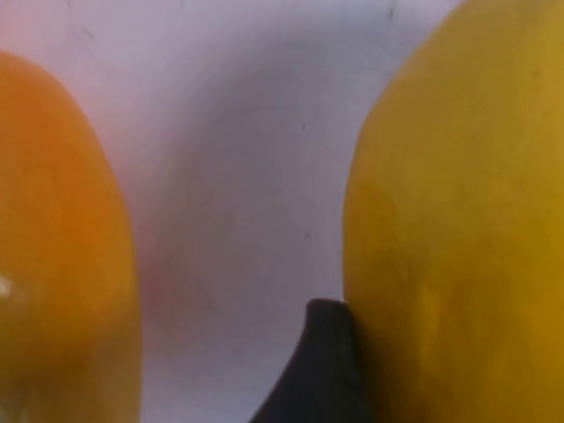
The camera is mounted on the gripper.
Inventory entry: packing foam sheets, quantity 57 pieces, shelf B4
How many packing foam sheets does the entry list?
57 pieces

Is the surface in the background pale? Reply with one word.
Yes

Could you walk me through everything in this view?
Two smooth, rounded objects, possibly real or toy fruit, sit close to the camera on a pale surface, an orange one at the left and a yellow one at the right. A dark, blurry shape pokes up from the bottom edge beside the yellow one. The whole view is soft and out of focus, with a few tiny dark specks on the surface.

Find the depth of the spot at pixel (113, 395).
12.7 cm.

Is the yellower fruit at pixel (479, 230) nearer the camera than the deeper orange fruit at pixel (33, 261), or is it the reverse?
The yellower fruit.

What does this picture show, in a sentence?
It is a blurry close-up of an orange rounded object and a yellow one on a light surface, with a dark shape at the bottom.

